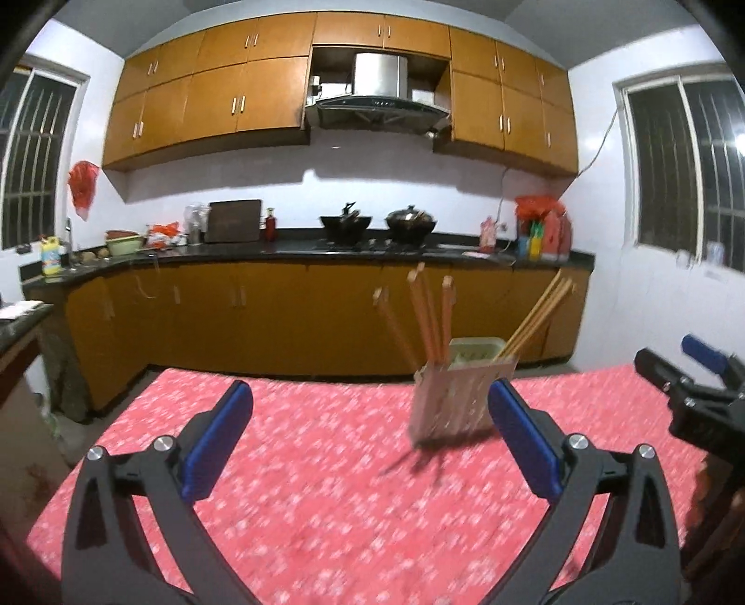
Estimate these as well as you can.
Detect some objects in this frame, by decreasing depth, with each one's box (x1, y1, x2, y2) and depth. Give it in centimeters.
1. red plastic bag: [515, 195, 566, 221], 187.4 cm
2. dark cutting board: [205, 200, 262, 243], 177.0 cm
3. black pot with lid: [386, 205, 437, 246], 163.3 cm
4. black pot with lid: [320, 202, 372, 246], 156.8 cm
5. stainless steel range hood: [306, 53, 450, 134], 131.9 cm
6. wooden chopstick: [498, 278, 574, 357], 30.3 cm
7. wooden chopstick: [407, 270, 438, 363], 27.3 cm

